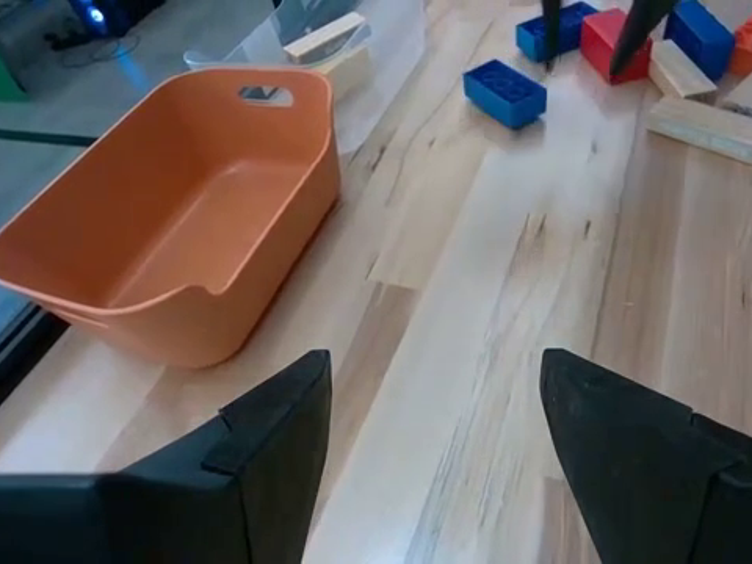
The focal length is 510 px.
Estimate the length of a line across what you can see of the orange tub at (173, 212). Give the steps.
Actual span ≈ 15.6 cm
Opposite edges: (99, 139), (295, 266)
Span in the image = sqrt((295 - 99)^2 + (266 - 139)^2) = 234 px
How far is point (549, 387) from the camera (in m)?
0.102
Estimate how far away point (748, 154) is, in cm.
31.1
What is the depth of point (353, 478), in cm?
24.2
